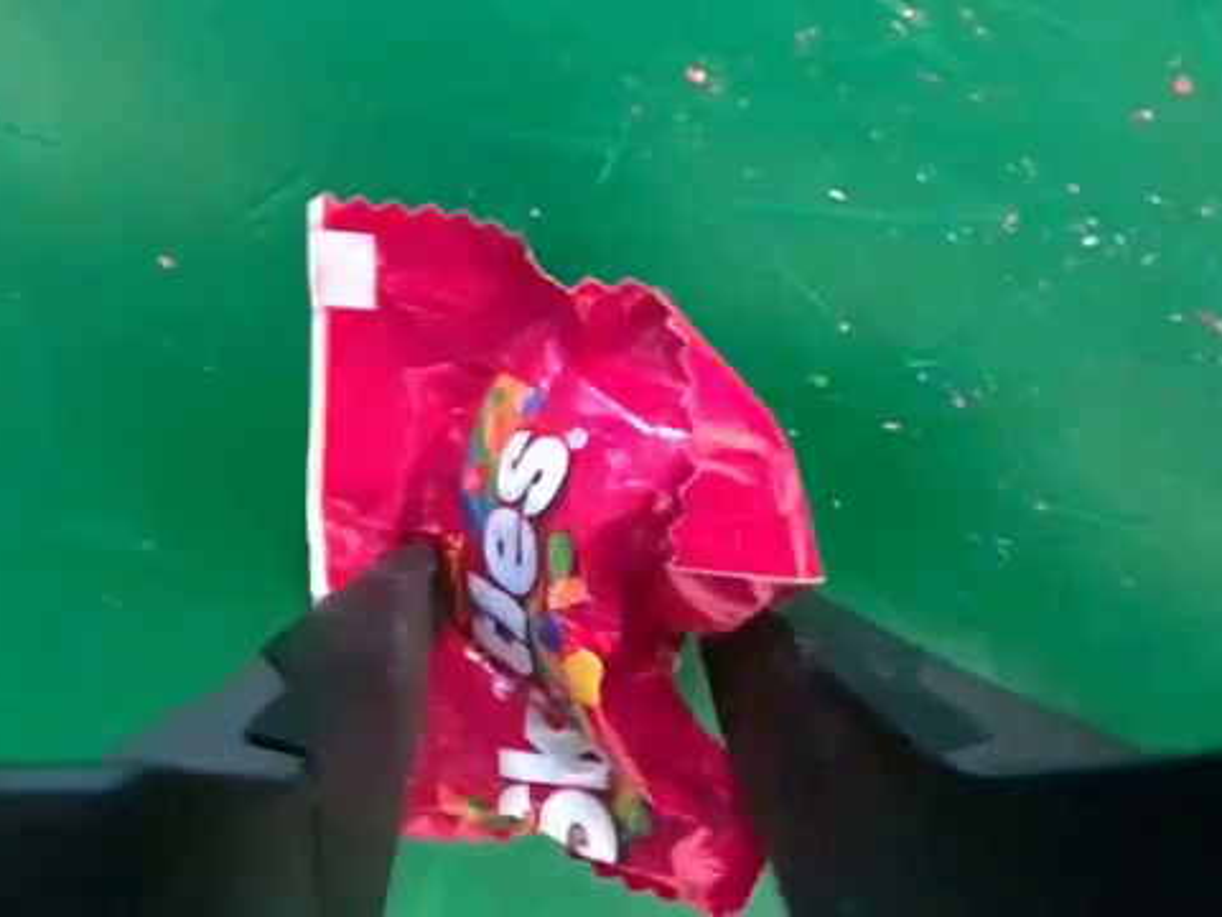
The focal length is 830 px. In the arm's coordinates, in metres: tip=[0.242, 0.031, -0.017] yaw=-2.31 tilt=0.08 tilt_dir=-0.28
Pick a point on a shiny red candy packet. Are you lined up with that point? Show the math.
Shiny red candy packet: at (546, 434)
Going straight down, the gripper lands at: (588, 594)
Offset right in the image: about -0.006 m
Offset up in the image: about 0.026 m
Image right, in the arm's axes = (cos(yaw), sin(yaw)) = (cos(-2.31), sin(-2.31)) = (-0.674, -0.739)
Image up, in the arm's axes = (-sin(yaw), cos(yaw)) = (0.739, -0.674)
Move = offset right * image right + offset up * image up = -0.006 * (-0.674, -0.739) + 0.026 * (0.739, -0.674) = (0.023, -0.013) m
Goal = tip + move = (0.242, 0.031) + (0.023, -0.013) = (0.265, 0.018) m
Length of the move = sqrt(0.023^2 + (-0.013)^2) = 0.026 m
Lined up (within 0.02 m)? 0.026 >= 0.02, so no
